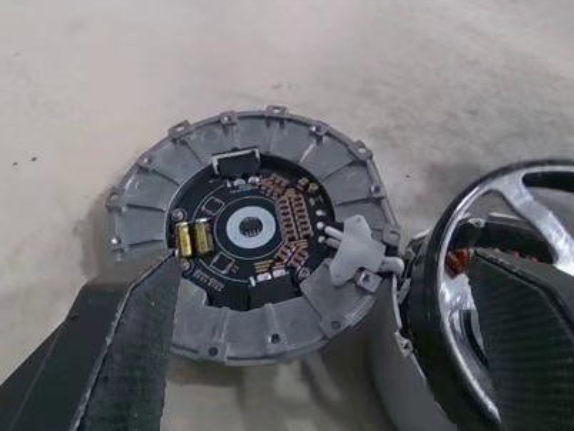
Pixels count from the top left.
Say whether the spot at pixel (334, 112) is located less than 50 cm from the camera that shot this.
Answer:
Yes.
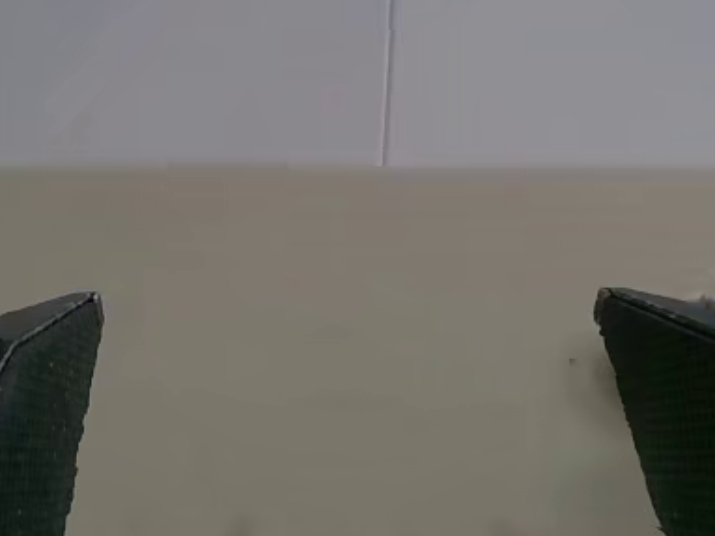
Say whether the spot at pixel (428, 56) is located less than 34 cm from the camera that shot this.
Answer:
No.
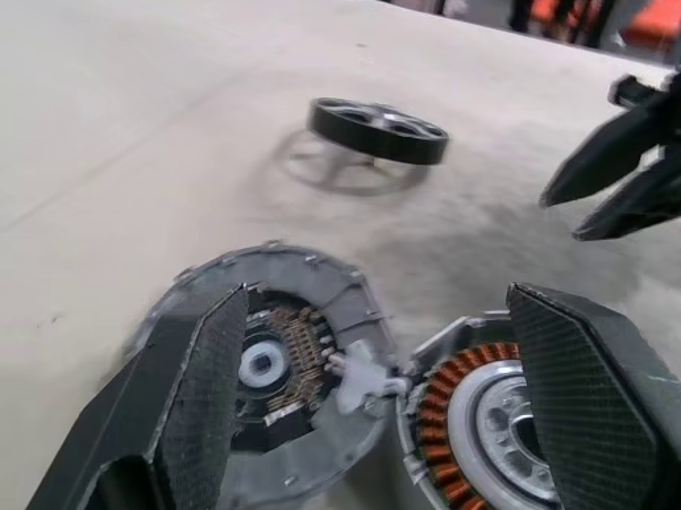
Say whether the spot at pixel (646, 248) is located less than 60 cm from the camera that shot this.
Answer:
Yes.
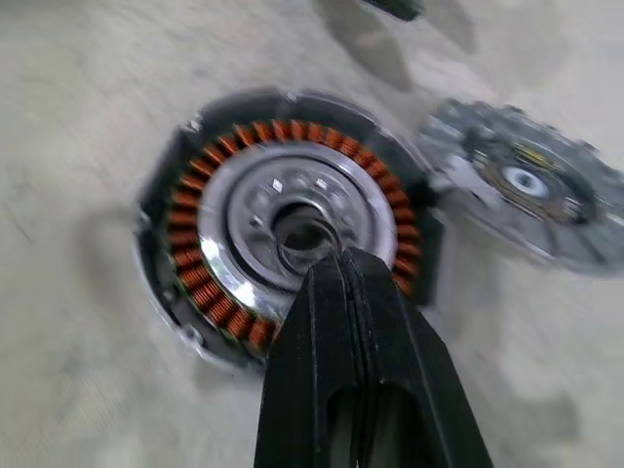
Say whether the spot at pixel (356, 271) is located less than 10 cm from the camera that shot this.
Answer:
Yes.
